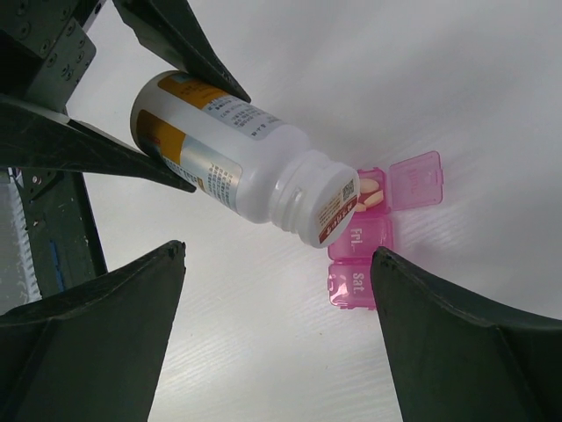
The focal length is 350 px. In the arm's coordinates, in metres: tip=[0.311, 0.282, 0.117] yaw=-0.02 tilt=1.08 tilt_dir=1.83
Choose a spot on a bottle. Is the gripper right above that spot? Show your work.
Bottle: pixel (236, 166)
Where the gripper would land: (333, 254)
Gap right in the picture ≈ -0.011 m
Gap up in the picture ≈ 0.035 m
Picture right, in the arm's axes = (cos(yaw), sin(yaw)) = (cos(-0.02), sin(-0.02)) = (1.000, -0.020)
Picture up, in the arm's axes = (-sin(yaw), cos(yaw)) = (0.020, 1.000)
Move = gap right × picture right + gap up × picture up = -0.011 × (1.000, -0.020) + 0.035 × (0.020, 1.000) = (-0.010, 0.035) m
Target = tip + move = (0.311, 0.282) + (-0.010, 0.035) = (0.301, 0.317) m
Length of the move = √((-0.010)² + 0.035²) = 0.036 m
Lined up (within 0.02 m)? 0.036 ≥ 0.02, so no
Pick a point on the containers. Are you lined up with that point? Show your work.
Containers: pixel (360, 255)
Where the gripper would land: (333, 254)
Gap right in the picture ≈ 0.017 m
Gap up in the picture ≈ -0.001 m
Picture right, in the arm's axes = (cos(yaw), sin(yaw)) = (cos(-0.02), sin(-0.02)) = (1.000, -0.020)
Picture up, in the arm's axes = (-sin(yaw), cos(yaw)) = (0.020, 1.000)
Move = gap right × picture right + gap up × picture up = 0.017 × (1.000, -0.020) + (-0.001) × (0.020, 1.000) = (0.017, -0.001) m
Target = tip + move = (0.311, 0.282) + (0.017, -0.001) = (0.328, 0.281) m
Length of the move = √(0.017² + (-0.001)²) = 0.017 m
Lined up (within 0.02 m)? 0.017 < 0.02, so yes
